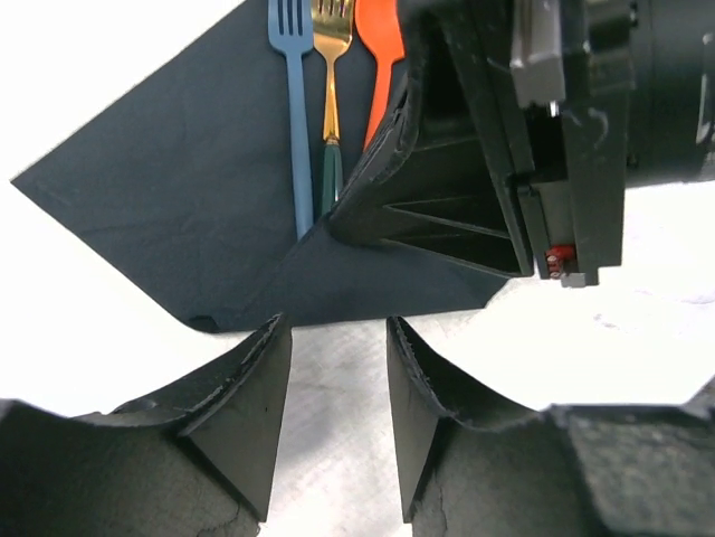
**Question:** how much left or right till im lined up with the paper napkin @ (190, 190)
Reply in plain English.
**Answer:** 72 mm left or so.

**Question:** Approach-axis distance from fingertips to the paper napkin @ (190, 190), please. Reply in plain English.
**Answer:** Roughly 74 mm ahead of the tips.

